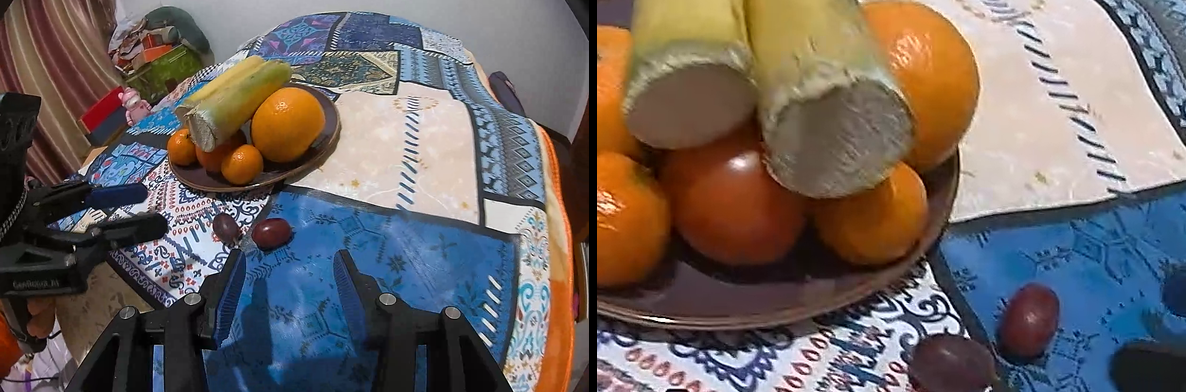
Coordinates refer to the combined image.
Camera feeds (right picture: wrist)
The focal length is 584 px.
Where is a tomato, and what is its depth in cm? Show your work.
Location: (733, 202)
Edge pixels: (716, 142), (756, 266)
Size in pixels = sqrt((756 - 716)**2 + (266 - 142)**2) = 130 px
True size ~ 3.8 cm
Depth = focal length * true size / size in pixels = 584 * 3.8 / 130 = 17.1 cm
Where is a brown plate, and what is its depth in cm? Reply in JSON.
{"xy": [691, 306], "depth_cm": 16.0}
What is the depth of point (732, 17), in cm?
14.6
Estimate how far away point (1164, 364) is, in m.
0.137
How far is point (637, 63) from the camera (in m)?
0.132
